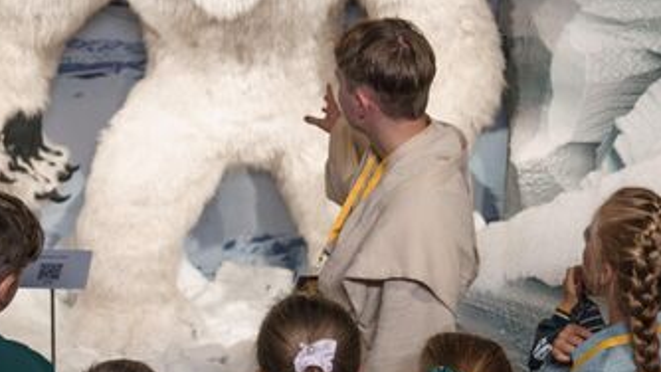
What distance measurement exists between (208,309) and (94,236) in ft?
1.32

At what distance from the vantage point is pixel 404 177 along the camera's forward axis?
2258 millimetres

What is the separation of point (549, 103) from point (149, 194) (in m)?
1.11

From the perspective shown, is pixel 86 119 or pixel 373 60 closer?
pixel 373 60

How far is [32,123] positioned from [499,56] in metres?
1.26

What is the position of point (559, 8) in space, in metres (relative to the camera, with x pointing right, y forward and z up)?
(0.62, 3.62, 0.48)

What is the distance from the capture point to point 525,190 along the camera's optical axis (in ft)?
11.9

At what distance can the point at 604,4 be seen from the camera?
362cm

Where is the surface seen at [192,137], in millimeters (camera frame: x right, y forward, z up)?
(-360, 3414, 127)

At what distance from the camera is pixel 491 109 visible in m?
3.46

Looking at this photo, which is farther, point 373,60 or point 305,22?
point 305,22

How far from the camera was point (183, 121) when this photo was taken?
342 cm

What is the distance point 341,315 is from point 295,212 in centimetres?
160

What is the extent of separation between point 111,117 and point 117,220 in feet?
1.18

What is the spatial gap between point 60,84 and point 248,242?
69cm

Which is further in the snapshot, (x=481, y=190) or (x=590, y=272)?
(x=481, y=190)

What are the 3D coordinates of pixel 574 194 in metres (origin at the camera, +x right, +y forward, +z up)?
(0.65, 3.59, -0.02)

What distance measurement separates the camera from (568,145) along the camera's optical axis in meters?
3.64

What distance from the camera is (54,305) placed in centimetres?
334

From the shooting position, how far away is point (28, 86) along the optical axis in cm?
348

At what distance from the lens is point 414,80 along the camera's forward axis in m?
2.21
